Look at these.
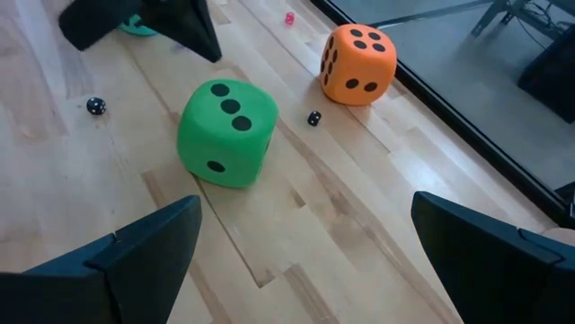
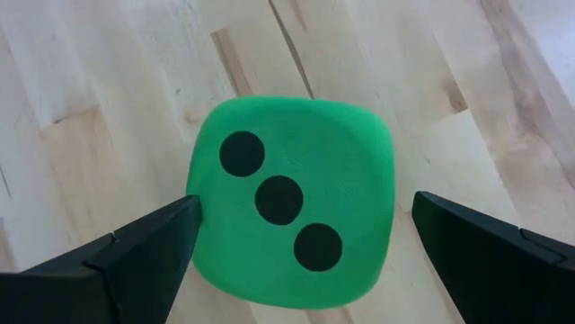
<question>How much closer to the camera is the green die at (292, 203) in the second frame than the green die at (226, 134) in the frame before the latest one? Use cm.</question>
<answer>13.9 centimetres</answer>
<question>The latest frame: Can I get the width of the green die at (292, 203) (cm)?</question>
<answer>7.0 centimetres</answer>
